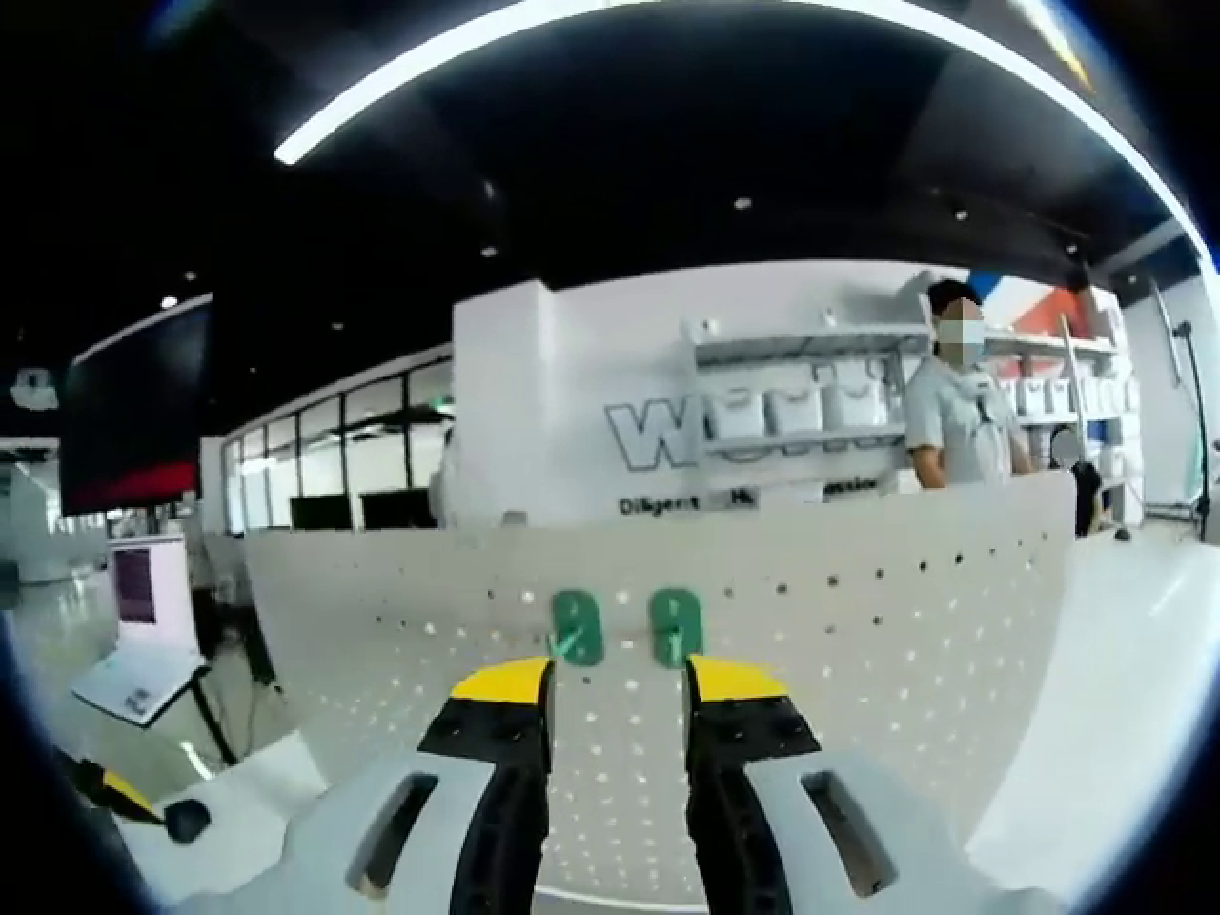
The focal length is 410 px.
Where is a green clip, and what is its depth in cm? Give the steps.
Position in the image: (675, 610)
Edges: (653, 630), (701, 626)
Span in pixels = √((701 − 653)² + (630 − 626)²) = 48 px
Real span ≈ 2.4 cm
Distance = focal length × real span / span in pixels = 410 × 2.4 / 48 = 20.5 cm
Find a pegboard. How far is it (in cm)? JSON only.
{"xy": [904, 610], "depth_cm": 16.0}
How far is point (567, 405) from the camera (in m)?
2.797
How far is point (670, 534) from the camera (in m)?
0.188
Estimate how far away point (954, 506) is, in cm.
15.3
